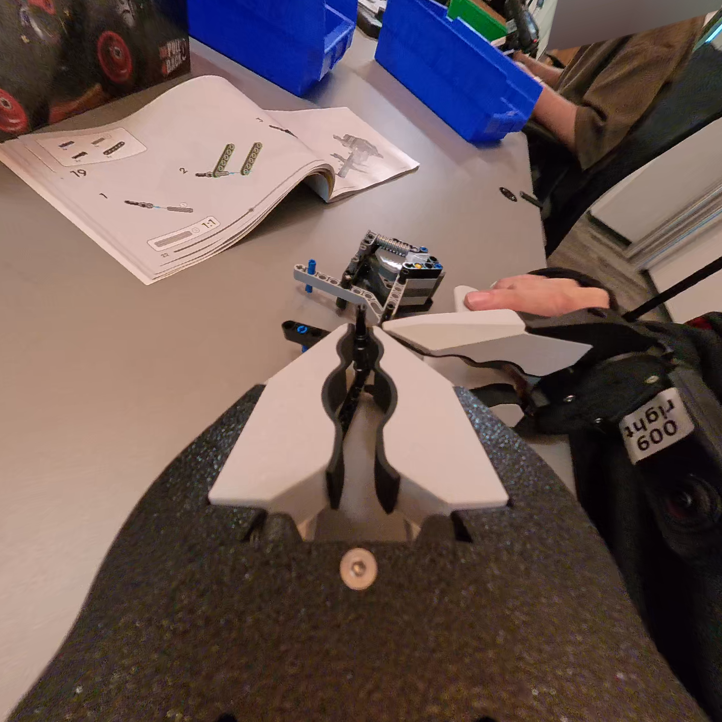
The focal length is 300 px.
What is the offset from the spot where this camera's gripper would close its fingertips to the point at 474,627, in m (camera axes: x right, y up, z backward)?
(0.016, -0.053, 0.109)

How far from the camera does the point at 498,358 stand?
0.15 metres

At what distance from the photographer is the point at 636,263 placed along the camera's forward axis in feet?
10.29

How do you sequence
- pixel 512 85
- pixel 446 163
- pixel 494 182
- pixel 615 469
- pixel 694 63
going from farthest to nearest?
pixel 694 63
pixel 512 85
pixel 494 182
pixel 446 163
pixel 615 469

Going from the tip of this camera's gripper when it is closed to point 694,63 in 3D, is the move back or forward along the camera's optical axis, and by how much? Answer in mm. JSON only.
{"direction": "forward", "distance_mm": 722}

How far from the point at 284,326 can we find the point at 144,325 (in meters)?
0.07

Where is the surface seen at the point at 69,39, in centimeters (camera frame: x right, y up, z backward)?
(-18.2, 20.1, -18.9)

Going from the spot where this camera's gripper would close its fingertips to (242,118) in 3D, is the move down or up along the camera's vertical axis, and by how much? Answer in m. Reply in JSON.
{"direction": "up", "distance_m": 0.173}

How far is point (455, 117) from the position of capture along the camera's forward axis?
55.7cm

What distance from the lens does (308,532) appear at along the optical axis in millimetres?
131

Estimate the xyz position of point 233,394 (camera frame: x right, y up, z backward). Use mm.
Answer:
(-67, -18, -159)

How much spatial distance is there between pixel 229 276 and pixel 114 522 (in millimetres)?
142

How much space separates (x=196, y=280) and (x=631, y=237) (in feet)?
14.79

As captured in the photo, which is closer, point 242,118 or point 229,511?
point 229,511

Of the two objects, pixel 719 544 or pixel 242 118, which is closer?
pixel 719 544

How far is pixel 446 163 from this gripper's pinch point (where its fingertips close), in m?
0.43

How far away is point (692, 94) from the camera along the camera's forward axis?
826 millimetres

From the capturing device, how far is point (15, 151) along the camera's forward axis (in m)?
0.18

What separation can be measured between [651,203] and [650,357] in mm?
4265

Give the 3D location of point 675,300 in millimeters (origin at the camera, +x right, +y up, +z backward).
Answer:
(2713, 520, -2609)

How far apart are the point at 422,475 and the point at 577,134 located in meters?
1.05

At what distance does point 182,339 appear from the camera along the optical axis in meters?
0.16

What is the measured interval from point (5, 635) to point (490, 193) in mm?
588

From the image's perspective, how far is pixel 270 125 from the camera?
23.8 centimetres

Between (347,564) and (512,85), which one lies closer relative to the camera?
(347,564)

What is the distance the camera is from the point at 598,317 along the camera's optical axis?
0.465 feet

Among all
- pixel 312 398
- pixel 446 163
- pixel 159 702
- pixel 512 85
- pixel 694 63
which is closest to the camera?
pixel 159 702
